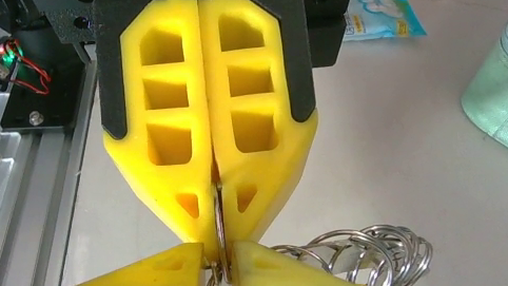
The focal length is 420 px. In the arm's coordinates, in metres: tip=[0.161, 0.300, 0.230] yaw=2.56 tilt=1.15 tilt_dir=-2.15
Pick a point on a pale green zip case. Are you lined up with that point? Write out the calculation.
Pale green zip case: at (506, 99)
Going straight down, the gripper lands at: (218, 263)
Offset right in the picture ≈ 0.246 m
Offset up in the picture ≈ 0.200 m
Picture right, in the arm's axes = (cos(yaw), sin(yaw)) = (cos(2.56), sin(2.56)) = (-0.836, 0.549)
Picture up, in the arm's axes = (-sin(yaw), cos(yaw)) = (-0.549, -0.836)
Move = offset right × picture right + offset up × picture up = 0.246 × (-0.836, 0.549) + 0.200 × (-0.549, -0.836) = (-0.315, -0.032) m
Target = tip + move = (0.161, 0.300) + (-0.315, -0.032) = (-0.154, 0.268) m
Distance to move = √((-0.315)² + (-0.032)²) = 0.317 m
Lined up (within 0.02 m)? 0.317 ≥ 0.02, so no
